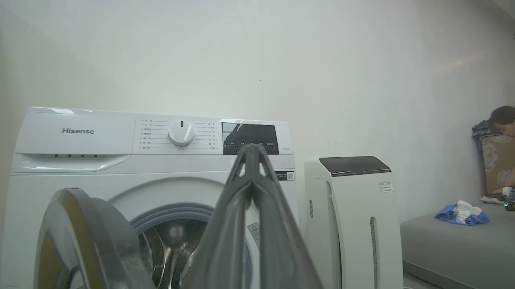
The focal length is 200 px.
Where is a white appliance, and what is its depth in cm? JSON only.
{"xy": [353, 231], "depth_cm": 76.8}
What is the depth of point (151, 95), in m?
0.954
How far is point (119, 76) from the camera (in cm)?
91.5
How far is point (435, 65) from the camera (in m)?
1.648
